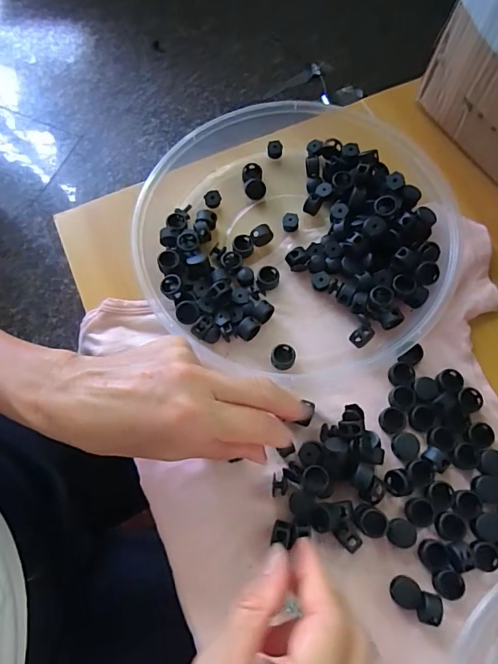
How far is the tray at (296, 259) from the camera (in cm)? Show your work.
Opposite edges: (132, 242), (460, 242)
Real size ≈ 25.6 cm
Size in pixels = 460 − 132 = 328 px
Focal length ≈ 440 px
Depth = focal length × real size ÷ size in pixels = 440 × 25.6 ÷ 328 = 34.3 cm
